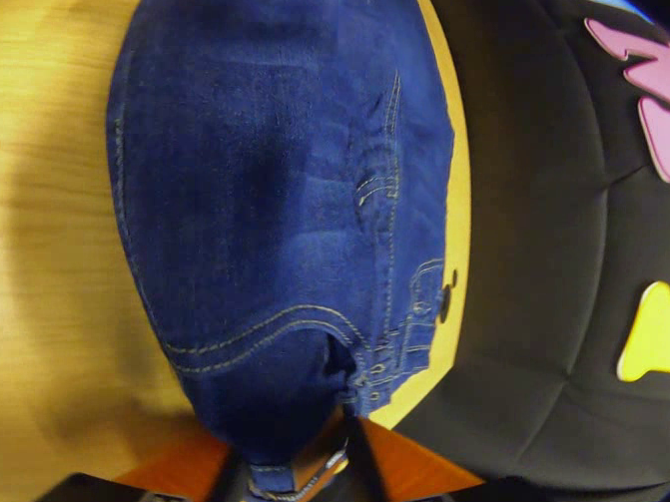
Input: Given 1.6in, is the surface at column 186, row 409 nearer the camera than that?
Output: No
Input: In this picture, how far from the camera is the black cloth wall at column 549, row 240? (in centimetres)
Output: 40.6cm
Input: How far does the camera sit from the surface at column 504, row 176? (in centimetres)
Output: 44.8cm
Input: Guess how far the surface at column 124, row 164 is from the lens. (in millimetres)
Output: 72mm
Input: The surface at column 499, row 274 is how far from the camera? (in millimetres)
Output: 470mm
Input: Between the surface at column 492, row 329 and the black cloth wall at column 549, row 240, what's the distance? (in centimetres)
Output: 19.3cm
